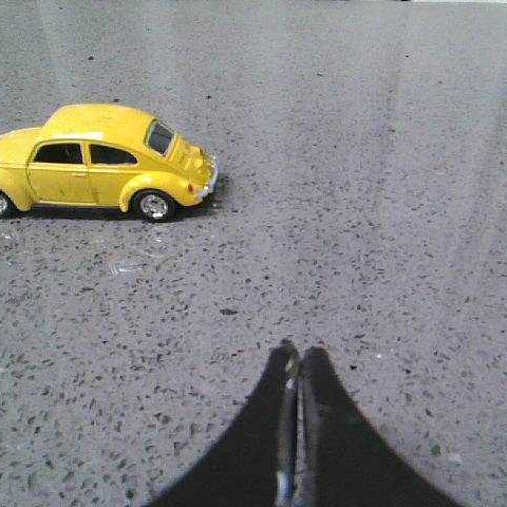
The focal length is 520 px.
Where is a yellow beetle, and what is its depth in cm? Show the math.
Location: (112, 155)
Opposite edges: (88, 206), (91, 104)
Size in pixels = √((91 − 88)² + (206 − 104)²) = 102 px
Real size ≈ 4.6 cm
Distance from the camera = focal length × real size ÷ size in pixels = 520 × 4.6 ÷ 102 = 23.5 cm
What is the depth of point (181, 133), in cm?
30.2
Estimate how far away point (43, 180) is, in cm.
22.0
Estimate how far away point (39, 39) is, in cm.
42.9
